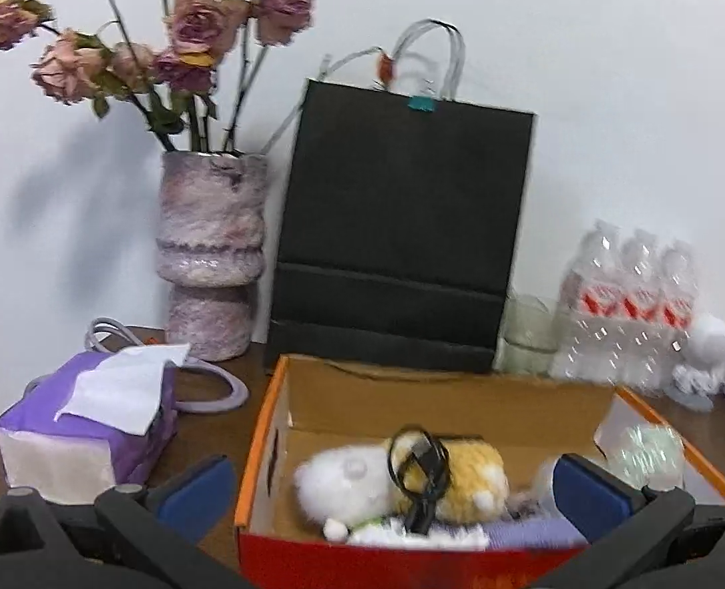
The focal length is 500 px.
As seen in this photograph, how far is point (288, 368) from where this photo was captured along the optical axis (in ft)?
1.393

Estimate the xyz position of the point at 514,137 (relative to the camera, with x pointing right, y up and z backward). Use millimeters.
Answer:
(156, 167, -488)

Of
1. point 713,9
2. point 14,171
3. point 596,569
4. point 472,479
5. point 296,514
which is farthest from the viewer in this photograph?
point 14,171

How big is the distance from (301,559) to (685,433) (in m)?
0.528

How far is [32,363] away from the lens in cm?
71.0

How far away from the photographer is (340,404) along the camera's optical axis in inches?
17.26

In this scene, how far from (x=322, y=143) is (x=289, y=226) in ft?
0.313

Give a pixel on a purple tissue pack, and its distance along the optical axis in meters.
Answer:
(85, 427), 0.277 meters

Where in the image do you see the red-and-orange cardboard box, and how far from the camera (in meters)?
[265,421], 0.313 meters

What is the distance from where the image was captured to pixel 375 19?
1.861 ft

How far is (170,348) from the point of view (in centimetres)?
38.3

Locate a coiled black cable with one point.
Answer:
(421, 467)

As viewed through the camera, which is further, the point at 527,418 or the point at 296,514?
the point at 527,418

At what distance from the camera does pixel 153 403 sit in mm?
319

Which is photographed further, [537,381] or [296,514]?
[537,381]

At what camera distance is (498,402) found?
445 millimetres

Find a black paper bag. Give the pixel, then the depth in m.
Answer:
[398,233], 0.527 m

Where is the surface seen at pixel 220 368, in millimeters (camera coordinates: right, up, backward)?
(-156, -79, -527)

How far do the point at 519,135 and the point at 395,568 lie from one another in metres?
0.432

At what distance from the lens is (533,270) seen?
0.637 m

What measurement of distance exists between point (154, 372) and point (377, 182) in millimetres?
303
